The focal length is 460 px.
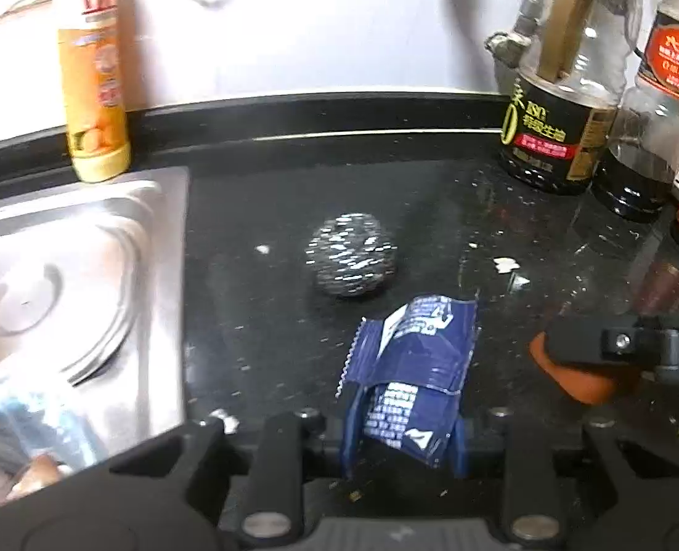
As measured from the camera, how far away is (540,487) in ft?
0.21

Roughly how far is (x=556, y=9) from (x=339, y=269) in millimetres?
274

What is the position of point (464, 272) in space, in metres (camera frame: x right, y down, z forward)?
(0.088, -0.002, 0.316)

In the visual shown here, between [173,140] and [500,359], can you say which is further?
[173,140]

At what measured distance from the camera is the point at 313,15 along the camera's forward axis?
376 millimetres

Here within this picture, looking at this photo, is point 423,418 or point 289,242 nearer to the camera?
point 423,418

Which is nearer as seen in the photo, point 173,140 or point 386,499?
point 386,499

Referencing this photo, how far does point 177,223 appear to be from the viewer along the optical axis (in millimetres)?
334

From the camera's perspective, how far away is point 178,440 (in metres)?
0.09

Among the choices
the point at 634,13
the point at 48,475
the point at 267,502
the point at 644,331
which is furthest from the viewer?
the point at 634,13

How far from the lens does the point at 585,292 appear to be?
0.31 meters

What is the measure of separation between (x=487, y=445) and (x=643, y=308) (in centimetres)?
28.6

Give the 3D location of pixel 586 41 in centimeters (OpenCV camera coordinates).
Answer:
(22.3, -22.3, 34.2)

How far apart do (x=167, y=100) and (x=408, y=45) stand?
0.24 metres

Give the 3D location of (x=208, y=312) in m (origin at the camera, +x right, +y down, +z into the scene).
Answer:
(-0.083, 0.023, 0.280)

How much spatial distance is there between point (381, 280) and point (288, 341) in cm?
6.9

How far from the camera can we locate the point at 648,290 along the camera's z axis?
31.1 centimetres

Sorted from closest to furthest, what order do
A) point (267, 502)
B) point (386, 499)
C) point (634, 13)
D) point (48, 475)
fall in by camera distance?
point (267, 502) < point (386, 499) < point (48, 475) < point (634, 13)

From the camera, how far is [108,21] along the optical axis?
30.0 cm

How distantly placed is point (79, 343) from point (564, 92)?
1.384 ft

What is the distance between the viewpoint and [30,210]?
0.35 meters

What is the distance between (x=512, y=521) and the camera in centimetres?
5.8

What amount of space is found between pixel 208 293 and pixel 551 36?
1.091 ft
